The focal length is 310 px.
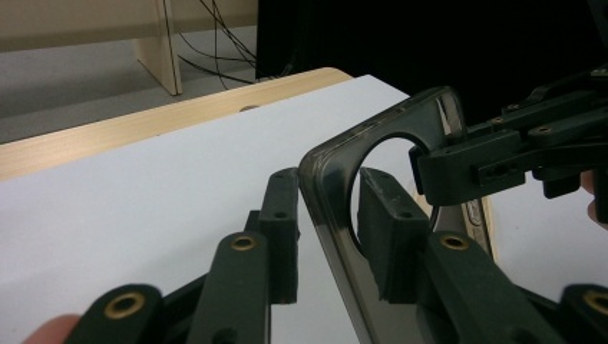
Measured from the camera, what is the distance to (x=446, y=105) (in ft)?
0.441

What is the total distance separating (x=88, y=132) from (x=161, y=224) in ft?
0.707

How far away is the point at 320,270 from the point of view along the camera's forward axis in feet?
0.886

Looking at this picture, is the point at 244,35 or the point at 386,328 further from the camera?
the point at 244,35

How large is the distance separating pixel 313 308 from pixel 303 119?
0.275 m

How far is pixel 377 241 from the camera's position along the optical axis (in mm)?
86

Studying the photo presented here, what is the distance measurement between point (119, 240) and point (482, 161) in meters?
0.276

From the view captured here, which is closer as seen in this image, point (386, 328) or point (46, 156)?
point (386, 328)

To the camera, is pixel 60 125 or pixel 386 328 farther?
pixel 60 125

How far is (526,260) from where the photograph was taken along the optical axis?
11.97 inches

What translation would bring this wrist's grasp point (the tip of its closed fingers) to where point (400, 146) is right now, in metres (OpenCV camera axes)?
(0.122, -0.042, 0.310)

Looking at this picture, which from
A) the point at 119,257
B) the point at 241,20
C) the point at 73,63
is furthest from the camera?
the point at 73,63

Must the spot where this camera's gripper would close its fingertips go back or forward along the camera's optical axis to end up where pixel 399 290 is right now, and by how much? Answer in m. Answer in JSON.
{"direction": "back", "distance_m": 0.033}

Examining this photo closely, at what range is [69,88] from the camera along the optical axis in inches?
67.26

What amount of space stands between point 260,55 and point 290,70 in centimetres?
16.9

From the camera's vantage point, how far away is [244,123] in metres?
0.422

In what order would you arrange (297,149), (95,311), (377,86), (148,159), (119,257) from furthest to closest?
(377,86) > (297,149) > (148,159) > (119,257) > (95,311)

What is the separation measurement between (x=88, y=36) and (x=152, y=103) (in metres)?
0.421

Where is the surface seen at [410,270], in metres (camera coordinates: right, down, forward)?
(0.027, 0.025, 0.078)

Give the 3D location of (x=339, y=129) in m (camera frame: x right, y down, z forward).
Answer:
(0.050, -0.061, 0.440)

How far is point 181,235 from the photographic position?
10.88 inches

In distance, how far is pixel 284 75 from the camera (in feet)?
4.987

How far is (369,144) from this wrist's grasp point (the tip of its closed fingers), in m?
0.023

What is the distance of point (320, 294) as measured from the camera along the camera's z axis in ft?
0.829

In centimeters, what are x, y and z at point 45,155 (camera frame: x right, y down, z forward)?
(-30.1, -2.0, 35.9)

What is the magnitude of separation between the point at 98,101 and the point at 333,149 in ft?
6.325

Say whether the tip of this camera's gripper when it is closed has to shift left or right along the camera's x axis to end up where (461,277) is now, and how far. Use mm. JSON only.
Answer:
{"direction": "right", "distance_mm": 21}
